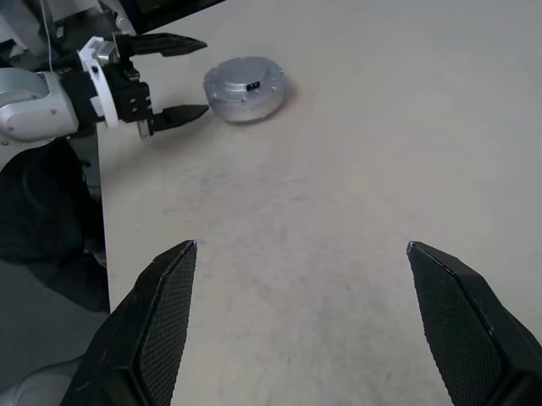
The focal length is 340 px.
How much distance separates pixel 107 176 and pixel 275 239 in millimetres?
230

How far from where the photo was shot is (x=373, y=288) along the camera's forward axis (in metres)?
0.231

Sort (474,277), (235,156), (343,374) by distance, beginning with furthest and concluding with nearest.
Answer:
(235,156)
(343,374)
(474,277)

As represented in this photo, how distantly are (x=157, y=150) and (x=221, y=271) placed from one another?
19.1cm

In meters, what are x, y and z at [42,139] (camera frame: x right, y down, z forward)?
(-0.201, -0.057, 0.299)

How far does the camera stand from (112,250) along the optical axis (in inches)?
12.44

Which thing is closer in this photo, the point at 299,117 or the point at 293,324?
the point at 293,324

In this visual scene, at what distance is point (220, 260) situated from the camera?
27.8cm

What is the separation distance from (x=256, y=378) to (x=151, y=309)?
6.71 inches

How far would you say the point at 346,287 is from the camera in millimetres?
237

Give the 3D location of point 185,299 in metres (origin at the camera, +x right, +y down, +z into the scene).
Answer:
(-0.022, 0.026, 0.090)

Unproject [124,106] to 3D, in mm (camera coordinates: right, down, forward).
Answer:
(-130, -89, 308)

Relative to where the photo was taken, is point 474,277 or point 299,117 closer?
point 474,277

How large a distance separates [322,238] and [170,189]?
0.558 ft

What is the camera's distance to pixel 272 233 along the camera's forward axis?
28.3 cm

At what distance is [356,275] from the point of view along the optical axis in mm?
240

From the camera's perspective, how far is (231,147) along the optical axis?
0.367 meters

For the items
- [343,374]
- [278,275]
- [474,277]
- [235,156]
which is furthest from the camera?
[235,156]

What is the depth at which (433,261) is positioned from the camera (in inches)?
3.47

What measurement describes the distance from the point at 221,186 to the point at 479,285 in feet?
0.907

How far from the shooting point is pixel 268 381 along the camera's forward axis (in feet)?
0.692

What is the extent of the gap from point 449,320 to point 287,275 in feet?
0.593
